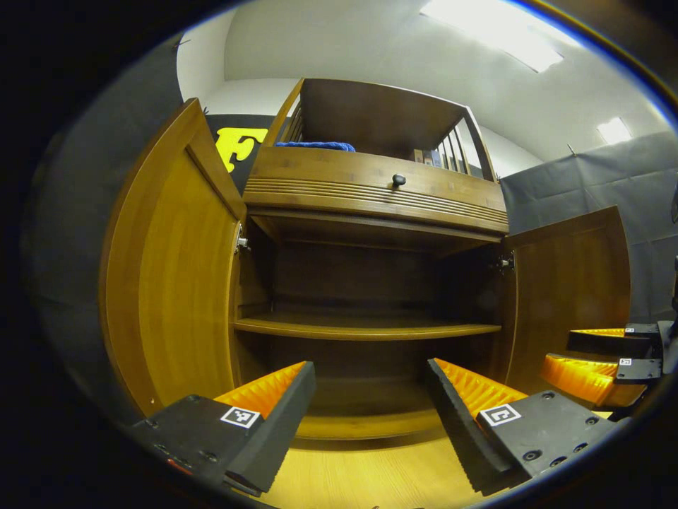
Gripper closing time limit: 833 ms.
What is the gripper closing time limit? The gripper closing time limit is 833 ms.
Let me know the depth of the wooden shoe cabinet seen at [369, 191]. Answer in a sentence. It's about 404mm away.
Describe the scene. A brown wooden cabinet stands with both doors swung wide, showing its inner shelf. Black gripper fingers with orange inner parts reach in from the bottom, and another gripper is visible at the right. Dark panels and a pale ceiling with bright lights surround the area.
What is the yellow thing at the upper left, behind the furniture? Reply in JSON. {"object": "yellow letter F"}
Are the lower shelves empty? Yes, they look empty.
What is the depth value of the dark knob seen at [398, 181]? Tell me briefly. Looks like 397mm.
